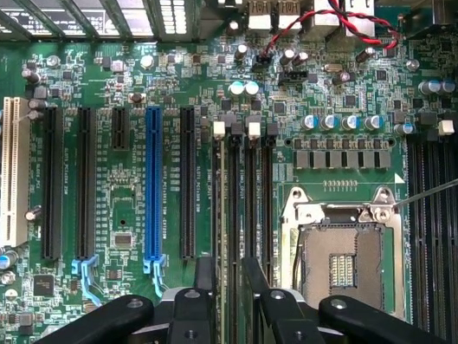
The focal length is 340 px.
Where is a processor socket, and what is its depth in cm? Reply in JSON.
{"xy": [342, 261], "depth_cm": 21.0}
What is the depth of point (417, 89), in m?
0.219
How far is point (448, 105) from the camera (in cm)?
21.8
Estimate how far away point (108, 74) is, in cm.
21.3
